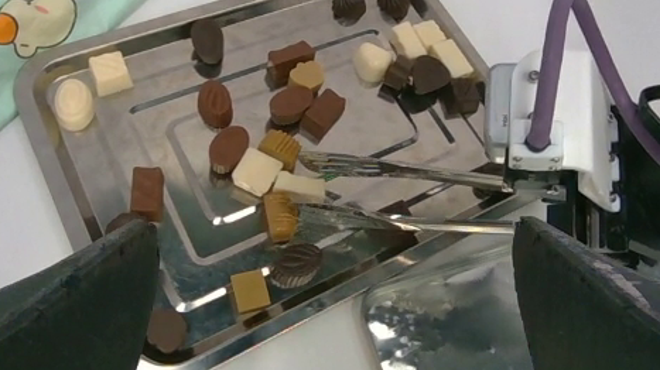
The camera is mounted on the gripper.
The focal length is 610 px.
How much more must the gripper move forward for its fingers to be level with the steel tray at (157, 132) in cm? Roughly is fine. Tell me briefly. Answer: Roughly 21 cm.
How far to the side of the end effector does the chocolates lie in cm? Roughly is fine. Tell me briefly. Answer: About 9 cm to the left.
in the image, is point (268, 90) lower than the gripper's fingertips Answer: No.
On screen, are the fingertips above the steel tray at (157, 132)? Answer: No.
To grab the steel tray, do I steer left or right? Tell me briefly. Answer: Looks like left.
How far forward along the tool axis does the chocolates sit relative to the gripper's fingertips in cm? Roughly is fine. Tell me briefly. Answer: 23 cm ahead.
